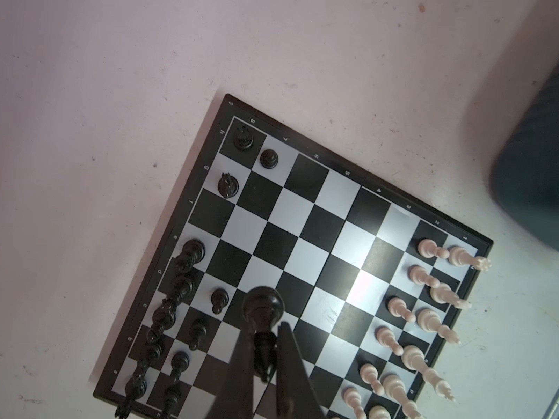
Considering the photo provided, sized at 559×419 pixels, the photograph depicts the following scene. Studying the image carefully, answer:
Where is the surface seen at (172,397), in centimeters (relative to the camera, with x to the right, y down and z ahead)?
(-9.8, 15.8, 20.6)

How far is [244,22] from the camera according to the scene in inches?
8.30

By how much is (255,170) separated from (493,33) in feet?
0.87

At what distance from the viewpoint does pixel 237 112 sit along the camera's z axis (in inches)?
7.87

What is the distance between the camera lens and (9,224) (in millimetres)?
195

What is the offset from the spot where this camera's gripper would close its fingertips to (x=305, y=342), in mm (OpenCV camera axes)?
(31, 66, 129)

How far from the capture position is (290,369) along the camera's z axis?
0.07m

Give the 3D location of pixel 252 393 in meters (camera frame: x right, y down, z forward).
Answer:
(-0.009, 0.051, 0.070)

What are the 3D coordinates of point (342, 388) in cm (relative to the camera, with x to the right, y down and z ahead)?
(5.8, 15.9, 23.2)

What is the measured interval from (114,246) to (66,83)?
144mm

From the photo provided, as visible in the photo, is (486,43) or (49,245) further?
(486,43)

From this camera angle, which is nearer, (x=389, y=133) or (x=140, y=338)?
(x=140, y=338)

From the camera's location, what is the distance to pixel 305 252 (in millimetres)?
217

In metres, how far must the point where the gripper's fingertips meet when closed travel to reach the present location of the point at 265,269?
0.12

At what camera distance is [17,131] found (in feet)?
0.63

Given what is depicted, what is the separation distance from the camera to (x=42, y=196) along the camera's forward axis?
198 mm

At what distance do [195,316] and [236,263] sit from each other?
0.06 m

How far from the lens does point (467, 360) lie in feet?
0.88

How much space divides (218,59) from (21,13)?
0.17 meters

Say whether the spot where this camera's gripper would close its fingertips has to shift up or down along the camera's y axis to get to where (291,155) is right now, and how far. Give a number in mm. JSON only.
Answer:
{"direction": "up", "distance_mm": 94}

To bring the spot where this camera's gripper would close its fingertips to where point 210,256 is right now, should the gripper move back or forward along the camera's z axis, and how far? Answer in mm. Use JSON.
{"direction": "forward", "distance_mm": 111}

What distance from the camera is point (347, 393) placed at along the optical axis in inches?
9.02

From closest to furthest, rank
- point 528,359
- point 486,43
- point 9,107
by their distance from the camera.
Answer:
point 9,107
point 486,43
point 528,359

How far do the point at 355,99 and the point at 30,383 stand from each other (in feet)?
1.32

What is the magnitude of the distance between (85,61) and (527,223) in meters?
0.44

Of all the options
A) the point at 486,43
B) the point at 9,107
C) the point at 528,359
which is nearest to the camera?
the point at 9,107
